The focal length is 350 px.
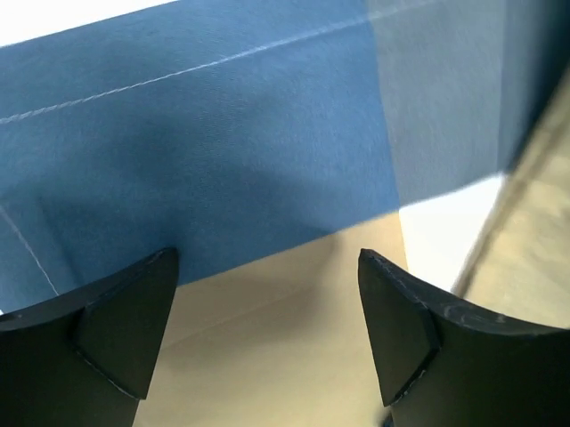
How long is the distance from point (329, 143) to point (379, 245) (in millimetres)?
60

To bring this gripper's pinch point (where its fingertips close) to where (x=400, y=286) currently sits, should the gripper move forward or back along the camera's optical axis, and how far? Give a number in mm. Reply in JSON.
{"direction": "back", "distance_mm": 52}

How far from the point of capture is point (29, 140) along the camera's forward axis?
12.0 centimetres

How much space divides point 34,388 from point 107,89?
0.10m

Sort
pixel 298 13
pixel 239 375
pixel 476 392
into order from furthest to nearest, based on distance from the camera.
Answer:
1. pixel 239 375
2. pixel 298 13
3. pixel 476 392

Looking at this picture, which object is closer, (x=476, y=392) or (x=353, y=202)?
(x=476, y=392)

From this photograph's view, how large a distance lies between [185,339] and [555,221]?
0.644 ft

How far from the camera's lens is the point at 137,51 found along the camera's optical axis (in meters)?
0.12

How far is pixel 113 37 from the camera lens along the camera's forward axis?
0.12 m

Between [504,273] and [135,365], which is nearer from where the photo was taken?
[135,365]

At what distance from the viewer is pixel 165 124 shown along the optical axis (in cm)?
13.0

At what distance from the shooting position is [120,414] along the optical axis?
99 mm

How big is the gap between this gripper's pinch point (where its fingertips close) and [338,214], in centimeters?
4.1

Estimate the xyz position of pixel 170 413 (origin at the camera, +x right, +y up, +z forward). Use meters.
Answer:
(-0.055, -0.100, 0.176)

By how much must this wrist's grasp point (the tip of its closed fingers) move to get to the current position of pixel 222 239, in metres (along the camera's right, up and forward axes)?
(-0.019, 0.007, 0.004)

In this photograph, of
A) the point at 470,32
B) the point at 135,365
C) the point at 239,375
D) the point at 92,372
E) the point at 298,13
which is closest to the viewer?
the point at 92,372

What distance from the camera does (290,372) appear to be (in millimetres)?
188

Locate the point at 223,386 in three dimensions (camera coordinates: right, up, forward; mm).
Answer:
(-28, -88, 179)

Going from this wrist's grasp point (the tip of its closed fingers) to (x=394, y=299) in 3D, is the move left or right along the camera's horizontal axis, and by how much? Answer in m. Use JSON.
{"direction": "right", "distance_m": 0.038}

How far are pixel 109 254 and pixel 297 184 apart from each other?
0.272ft

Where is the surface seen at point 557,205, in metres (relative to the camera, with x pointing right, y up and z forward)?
(0.143, 0.006, 0.177)

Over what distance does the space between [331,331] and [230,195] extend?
0.305 feet

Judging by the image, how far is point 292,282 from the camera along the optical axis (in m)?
0.17

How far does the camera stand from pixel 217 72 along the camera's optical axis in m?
0.13

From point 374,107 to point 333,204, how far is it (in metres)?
0.05

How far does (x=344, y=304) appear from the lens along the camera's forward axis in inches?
7.14
